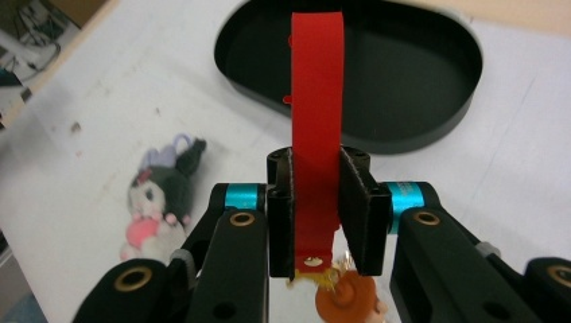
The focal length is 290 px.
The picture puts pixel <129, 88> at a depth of 43.6 centimeters.
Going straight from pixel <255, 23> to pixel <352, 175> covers 36.8 centimeters.
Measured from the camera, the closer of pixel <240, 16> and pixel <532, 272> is pixel <532, 272>.
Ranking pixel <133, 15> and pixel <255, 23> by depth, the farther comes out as pixel <133, 15>.
